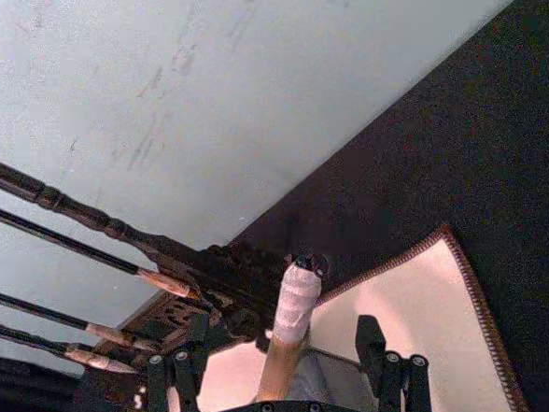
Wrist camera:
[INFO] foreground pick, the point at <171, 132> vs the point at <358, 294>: The point at <358, 294>.
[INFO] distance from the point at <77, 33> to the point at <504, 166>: 33.1cm.
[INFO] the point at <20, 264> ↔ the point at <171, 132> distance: 39.5cm.
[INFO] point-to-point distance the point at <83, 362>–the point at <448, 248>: 36.3cm.
